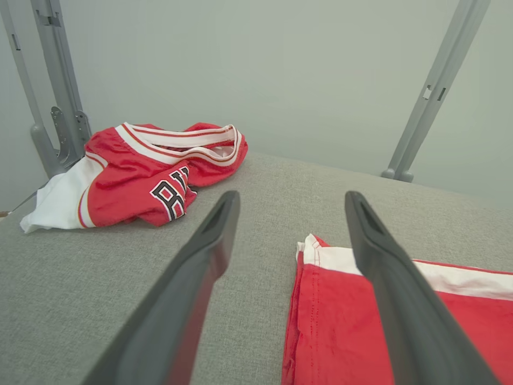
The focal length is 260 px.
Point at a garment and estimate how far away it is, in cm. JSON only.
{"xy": [127, 183], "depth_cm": 28.4}
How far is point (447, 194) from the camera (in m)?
0.475
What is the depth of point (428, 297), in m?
0.063
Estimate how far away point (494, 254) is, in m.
0.351
